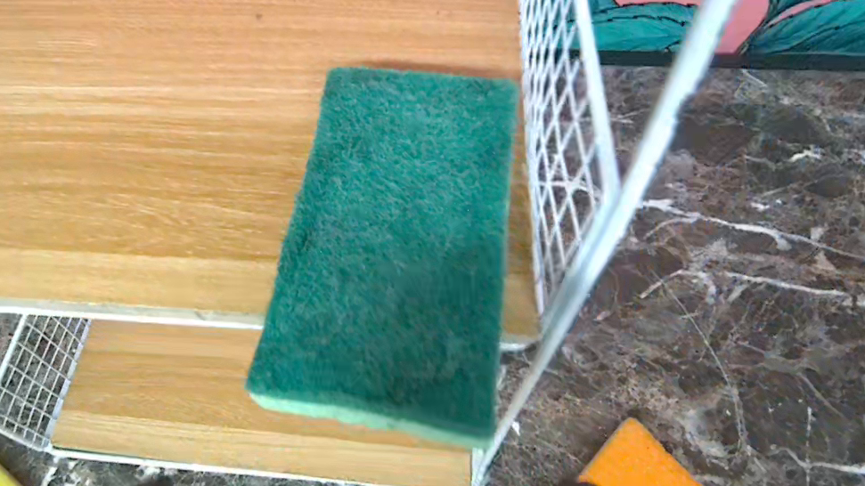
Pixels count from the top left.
The true length of the green scouring sponge located at (379,345), not its pixel size, is 0.115 metres.
The breadth of the green scouring sponge located at (379,345) is about 0.068 metres.
